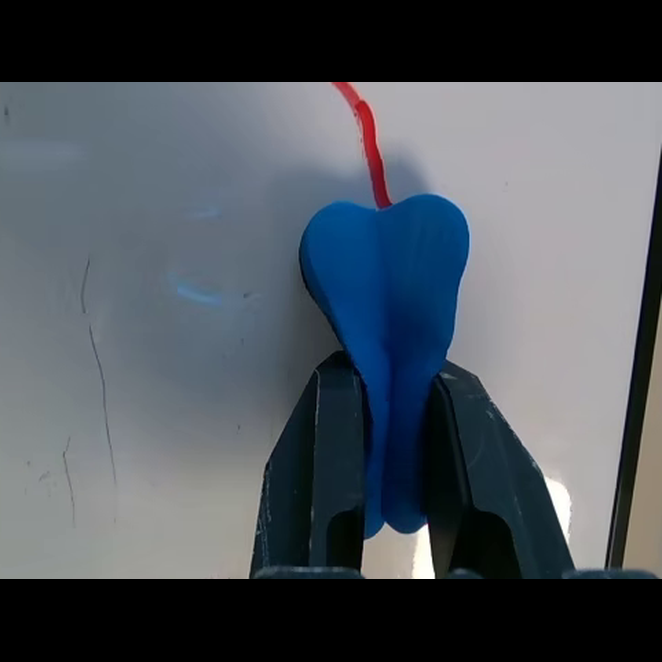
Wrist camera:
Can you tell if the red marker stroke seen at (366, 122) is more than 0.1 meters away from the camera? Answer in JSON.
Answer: {"estimate": true}
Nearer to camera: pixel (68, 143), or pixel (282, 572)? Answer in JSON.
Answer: {"estimate": "pixel (282, 572)"}
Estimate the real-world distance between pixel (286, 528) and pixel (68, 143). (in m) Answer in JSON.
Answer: {"estimate_m": 0.095}
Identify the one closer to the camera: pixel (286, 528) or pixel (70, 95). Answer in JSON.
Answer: {"estimate": "pixel (286, 528)"}
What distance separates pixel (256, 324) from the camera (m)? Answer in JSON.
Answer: {"estimate_m": 0.144}
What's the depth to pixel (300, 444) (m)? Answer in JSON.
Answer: {"estimate_m": 0.091}
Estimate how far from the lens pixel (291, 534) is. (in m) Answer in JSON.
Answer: {"estimate_m": 0.075}
